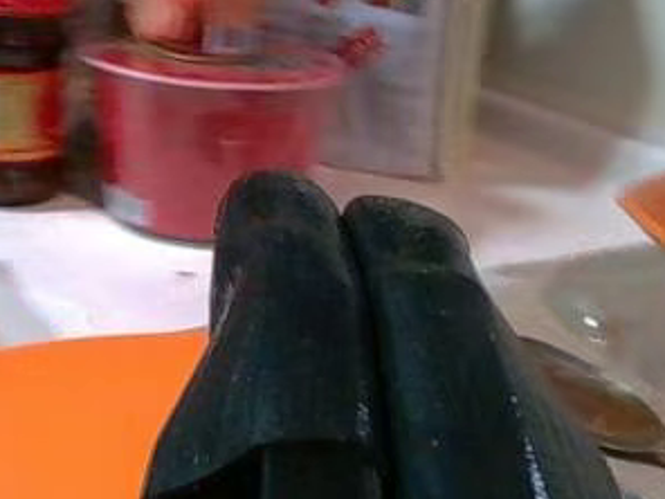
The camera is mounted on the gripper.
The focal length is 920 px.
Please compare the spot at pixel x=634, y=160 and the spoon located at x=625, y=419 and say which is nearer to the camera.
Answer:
Looks like the spoon located at x=625, y=419.
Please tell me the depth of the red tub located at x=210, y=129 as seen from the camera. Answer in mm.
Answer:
Somewhere near 416 millimetres.
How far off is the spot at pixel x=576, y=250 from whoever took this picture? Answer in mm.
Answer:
The spot at pixel x=576, y=250 sits about 480 millimetres away.
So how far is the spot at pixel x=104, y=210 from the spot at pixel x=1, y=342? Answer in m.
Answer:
Around 0.151 metres, point to point.
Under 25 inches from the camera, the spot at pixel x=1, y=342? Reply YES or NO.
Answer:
YES
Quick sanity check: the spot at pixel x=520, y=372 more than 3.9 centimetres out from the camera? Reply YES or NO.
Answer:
YES
